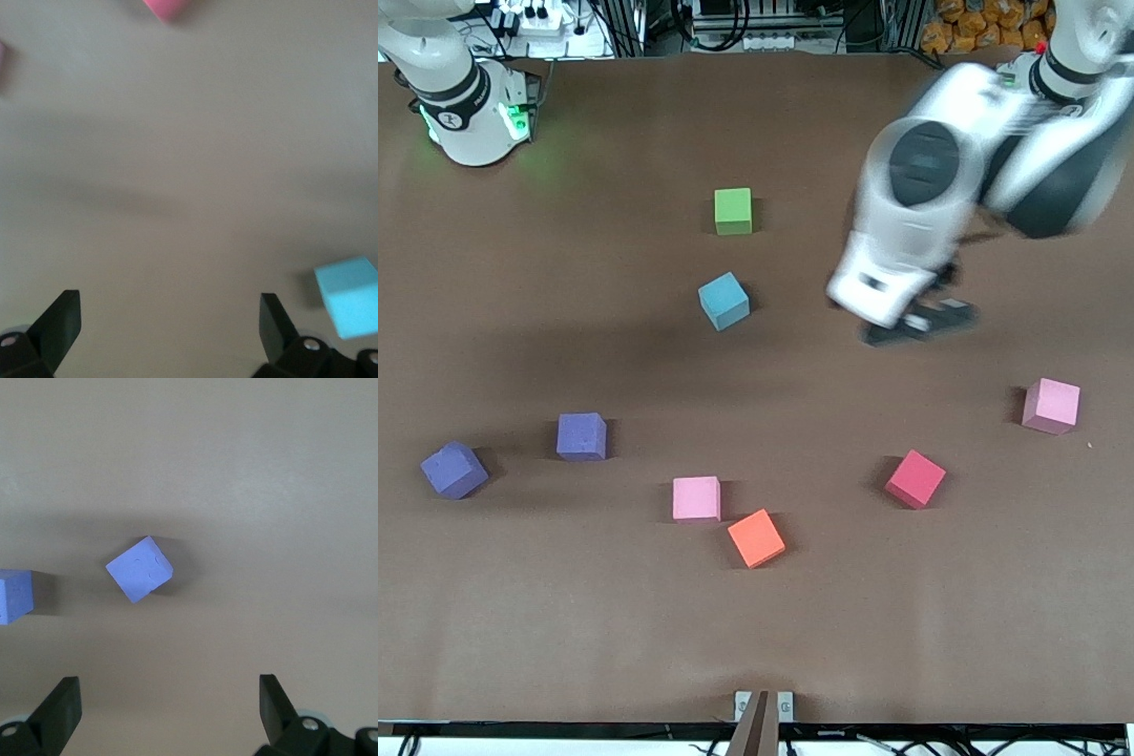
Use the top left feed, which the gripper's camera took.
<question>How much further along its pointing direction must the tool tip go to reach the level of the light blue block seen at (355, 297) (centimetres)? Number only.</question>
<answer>16.2</answer>
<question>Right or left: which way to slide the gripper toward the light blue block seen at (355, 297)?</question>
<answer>right</answer>
